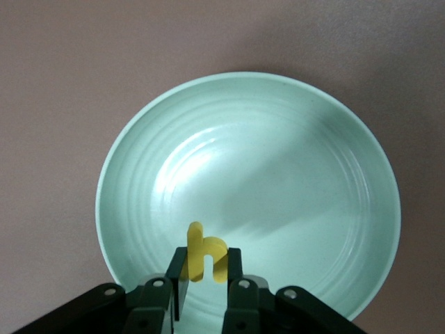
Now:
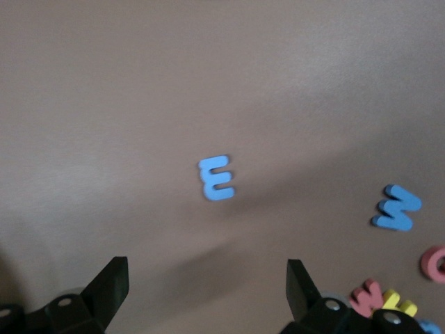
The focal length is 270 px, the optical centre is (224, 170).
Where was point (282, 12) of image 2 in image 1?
out of view
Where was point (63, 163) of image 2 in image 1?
out of view
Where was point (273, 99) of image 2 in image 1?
out of view
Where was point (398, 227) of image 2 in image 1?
out of view
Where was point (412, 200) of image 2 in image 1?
out of view
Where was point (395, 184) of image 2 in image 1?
out of view
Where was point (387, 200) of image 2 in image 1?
out of view
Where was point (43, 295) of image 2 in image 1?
[413, 148]
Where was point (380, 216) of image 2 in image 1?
out of view
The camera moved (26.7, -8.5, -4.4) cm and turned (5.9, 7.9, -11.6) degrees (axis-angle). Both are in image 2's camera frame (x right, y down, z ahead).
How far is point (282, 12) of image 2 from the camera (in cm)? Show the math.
Match in image 1: out of view, so can't triangulate
Estimated depth ≈ 22.3 cm
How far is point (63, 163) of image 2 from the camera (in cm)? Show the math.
Match in image 1: out of view, so can't triangulate
Estimated depth ≈ 23.2 cm
